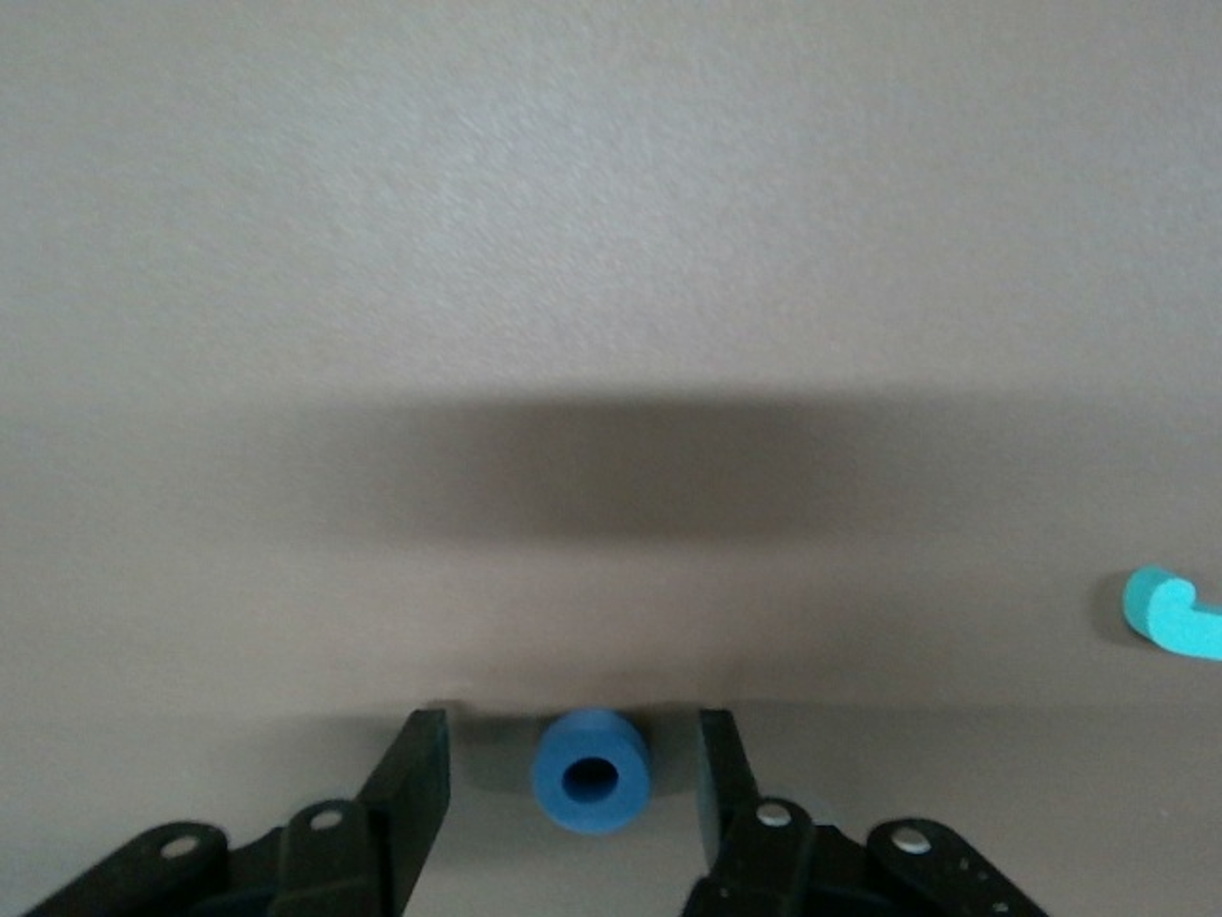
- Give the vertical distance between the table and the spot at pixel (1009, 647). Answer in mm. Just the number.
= 0
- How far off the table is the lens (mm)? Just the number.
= 149
